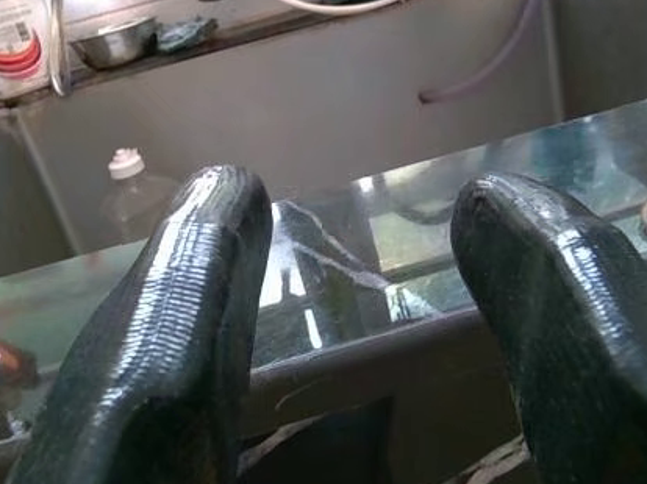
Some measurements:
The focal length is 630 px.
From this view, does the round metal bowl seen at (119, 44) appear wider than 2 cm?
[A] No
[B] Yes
B
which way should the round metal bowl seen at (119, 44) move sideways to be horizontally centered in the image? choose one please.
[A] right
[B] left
A
